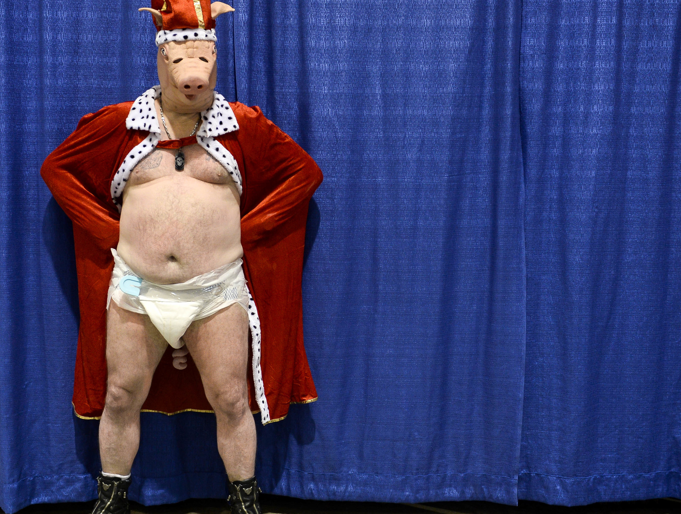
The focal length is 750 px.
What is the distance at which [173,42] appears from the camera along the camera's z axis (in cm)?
218

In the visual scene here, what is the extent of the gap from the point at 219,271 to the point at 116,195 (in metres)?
0.43

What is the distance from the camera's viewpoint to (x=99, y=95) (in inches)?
99.6

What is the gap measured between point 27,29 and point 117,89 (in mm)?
350

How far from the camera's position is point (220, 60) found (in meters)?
2.57

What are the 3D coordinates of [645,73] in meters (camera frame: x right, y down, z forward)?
(1.07, -0.64, 2.64)

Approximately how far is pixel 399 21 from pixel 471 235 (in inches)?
30.7

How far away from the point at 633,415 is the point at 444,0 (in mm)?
1636

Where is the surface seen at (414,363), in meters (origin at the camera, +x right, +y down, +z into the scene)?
(0.26, 0.38, 2.69)

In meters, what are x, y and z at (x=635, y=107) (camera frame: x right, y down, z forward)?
(1.03, -0.52, 2.65)

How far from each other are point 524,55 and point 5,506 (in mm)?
2378

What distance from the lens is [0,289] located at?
250cm

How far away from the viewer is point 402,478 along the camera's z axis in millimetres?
2739

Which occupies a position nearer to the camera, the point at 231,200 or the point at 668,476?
the point at 231,200

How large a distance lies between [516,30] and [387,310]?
1.06 metres

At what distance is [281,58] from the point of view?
255 cm

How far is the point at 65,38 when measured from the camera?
2488 millimetres

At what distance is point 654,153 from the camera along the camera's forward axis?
2.67 m

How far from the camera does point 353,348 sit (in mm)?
2695
